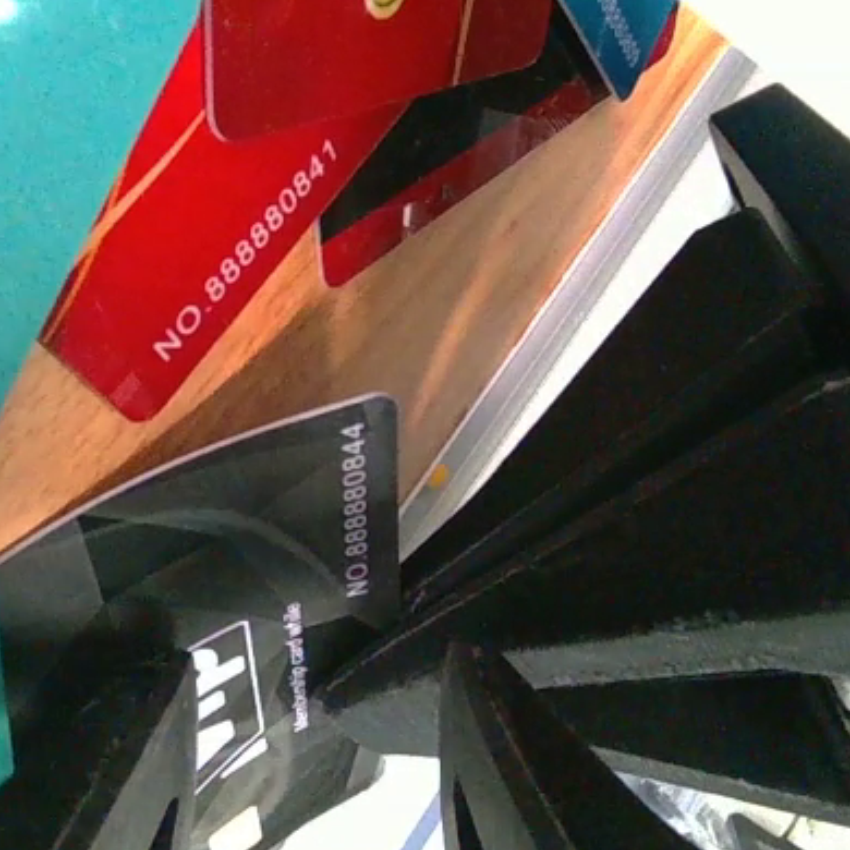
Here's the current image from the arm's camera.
<question>Which direction, right or left, gets the black card at column 247, row 556 over to the blue chip card at column 615, row 3?</question>
<answer>right</answer>
<question>Does moving the gripper forward 3.9 cm result in the fingertips stopping short of the blue chip card at column 615, row 3? Reply YES or NO.</question>
<answer>YES</answer>
<question>From what you can see on screen, is the blue chip card at column 615, row 3 up or down from the black card at column 247, row 556?</question>
<answer>up</answer>
